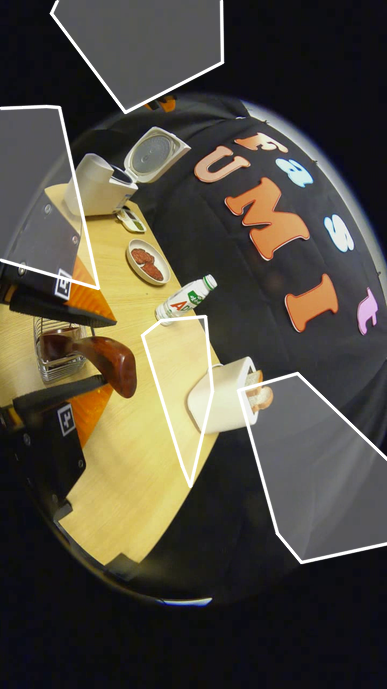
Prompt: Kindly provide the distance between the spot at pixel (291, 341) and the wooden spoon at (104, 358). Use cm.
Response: Approximately 73cm

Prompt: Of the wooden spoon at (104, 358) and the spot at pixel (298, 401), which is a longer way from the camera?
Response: The spot at pixel (298, 401)

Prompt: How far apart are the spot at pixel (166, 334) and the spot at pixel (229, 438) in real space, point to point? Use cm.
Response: Approximately 67cm

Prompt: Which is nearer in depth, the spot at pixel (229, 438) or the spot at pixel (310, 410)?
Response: The spot at pixel (310, 410)

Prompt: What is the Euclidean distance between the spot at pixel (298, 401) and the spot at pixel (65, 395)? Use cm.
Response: Approximately 85cm

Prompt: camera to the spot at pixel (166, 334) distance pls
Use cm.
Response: Approximately 48cm

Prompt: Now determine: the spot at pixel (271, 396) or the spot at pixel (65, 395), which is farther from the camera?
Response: The spot at pixel (271, 396)

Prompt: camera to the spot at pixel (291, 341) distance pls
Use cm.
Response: Approximately 59cm

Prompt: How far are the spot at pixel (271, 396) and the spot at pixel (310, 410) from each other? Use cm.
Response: Approximately 50cm

